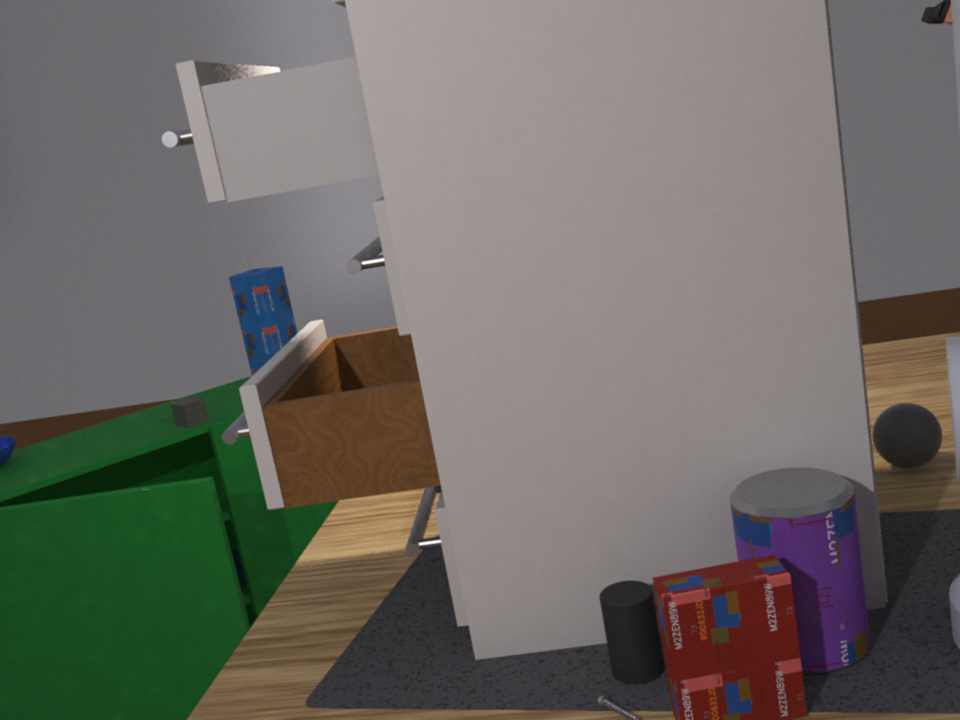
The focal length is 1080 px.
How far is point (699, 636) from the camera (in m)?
0.602
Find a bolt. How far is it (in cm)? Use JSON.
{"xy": [616, 708], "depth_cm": 65.1}
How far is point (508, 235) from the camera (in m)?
0.676
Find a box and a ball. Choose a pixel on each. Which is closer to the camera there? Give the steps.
Box: at (731, 642), depth ≈ 60.3 cm
Ball: at (907, 435), depth ≈ 91.0 cm
Depths: 60.3 < 91.0
Closer to the camera: box
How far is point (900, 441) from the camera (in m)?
0.913
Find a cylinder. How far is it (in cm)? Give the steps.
Position in the image: (632, 632)
Edge pixels: (624, 581), (641, 683)
Size in pixels = √((641 - 624)² + (683 - 581)²) = 103 px
Real size ≈ 6.4 cm
Distance = focal length · real size / size in pixels = 1080 · 6.4 / 103 = 67.1 cm
